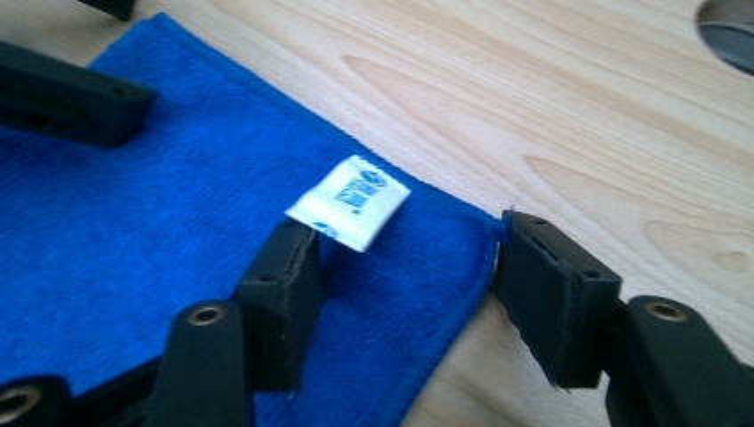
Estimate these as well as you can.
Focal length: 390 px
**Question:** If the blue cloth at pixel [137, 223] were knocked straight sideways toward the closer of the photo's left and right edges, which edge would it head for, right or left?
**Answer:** left

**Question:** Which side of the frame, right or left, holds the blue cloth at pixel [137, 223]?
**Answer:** left

